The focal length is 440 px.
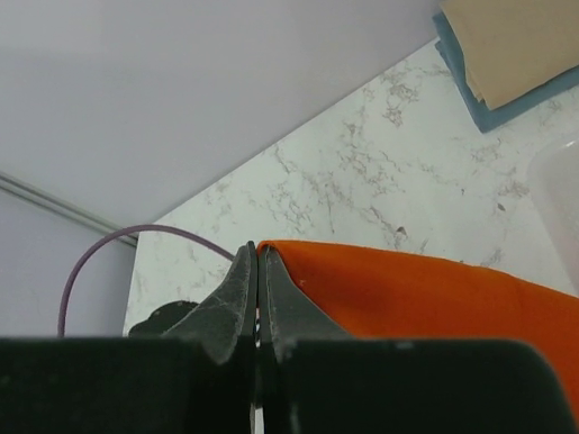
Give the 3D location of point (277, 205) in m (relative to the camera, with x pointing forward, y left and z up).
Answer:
(0.819, 0.024, 0.022)

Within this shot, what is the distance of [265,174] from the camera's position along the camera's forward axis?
88.2cm

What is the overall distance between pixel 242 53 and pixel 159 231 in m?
0.526

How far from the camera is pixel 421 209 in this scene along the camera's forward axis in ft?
2.012

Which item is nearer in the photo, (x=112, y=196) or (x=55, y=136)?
(x=55, y=136)

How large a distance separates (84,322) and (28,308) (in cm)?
12.9

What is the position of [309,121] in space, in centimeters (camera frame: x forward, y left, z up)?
(85.9, -3.9, 18.7)

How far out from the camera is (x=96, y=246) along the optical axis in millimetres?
1070

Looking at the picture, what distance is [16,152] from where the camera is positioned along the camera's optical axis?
0.876 meters

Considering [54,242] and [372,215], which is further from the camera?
[54,242]

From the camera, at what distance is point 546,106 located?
556 millimetres

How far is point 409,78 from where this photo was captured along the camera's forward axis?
2.397ft

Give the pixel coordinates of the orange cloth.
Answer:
(435, 298)

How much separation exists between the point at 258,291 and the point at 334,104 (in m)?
0.766

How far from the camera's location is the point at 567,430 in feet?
0.104

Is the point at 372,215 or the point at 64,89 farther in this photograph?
the point at 64,89

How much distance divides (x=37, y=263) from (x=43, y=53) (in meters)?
0.481

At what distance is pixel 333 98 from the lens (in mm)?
822
